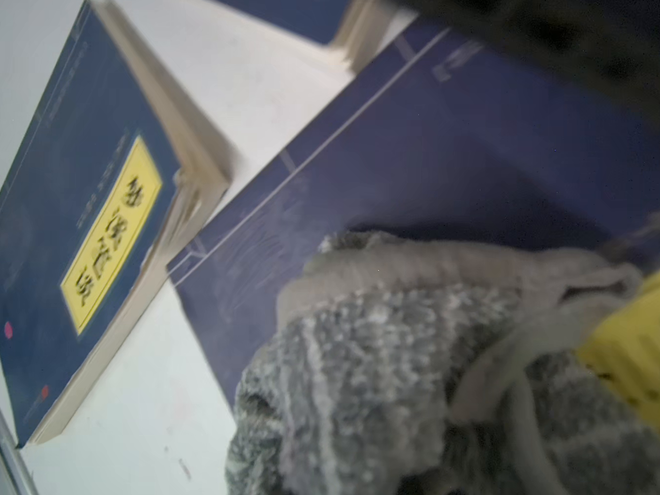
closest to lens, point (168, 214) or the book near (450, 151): the book near (450, 151)
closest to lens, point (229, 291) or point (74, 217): point (229, 291)
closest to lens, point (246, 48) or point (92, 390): point (246, 48)
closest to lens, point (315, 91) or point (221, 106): point (315, 91)
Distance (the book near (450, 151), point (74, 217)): 18.9 centimetres
